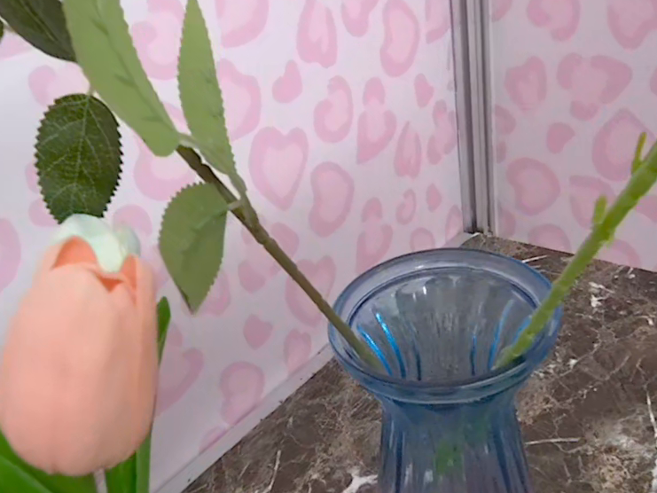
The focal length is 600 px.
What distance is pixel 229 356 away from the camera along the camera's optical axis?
563 millimetres

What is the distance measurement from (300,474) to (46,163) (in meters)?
0.365

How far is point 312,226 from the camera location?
0.615 meters

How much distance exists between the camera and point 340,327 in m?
0.245

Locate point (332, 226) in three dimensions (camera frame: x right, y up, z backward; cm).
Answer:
(0.3, 1.6, -63.5)

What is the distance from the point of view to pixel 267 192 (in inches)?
22.31

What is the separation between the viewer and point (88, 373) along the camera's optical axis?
110mm

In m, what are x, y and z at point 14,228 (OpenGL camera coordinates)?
(-0.215, 0.009, -0.410)

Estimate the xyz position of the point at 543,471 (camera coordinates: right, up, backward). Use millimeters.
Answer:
(165, -164, -446)

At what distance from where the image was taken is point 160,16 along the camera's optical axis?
0.465 m

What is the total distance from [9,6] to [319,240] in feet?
1.561

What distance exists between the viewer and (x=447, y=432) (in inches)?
10.00

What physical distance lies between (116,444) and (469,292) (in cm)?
20.8

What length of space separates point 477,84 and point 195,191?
0.619 m

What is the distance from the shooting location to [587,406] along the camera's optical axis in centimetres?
49.3

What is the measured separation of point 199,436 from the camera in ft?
1.777

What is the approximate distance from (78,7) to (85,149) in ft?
0.190

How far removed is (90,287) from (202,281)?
60 millimetres
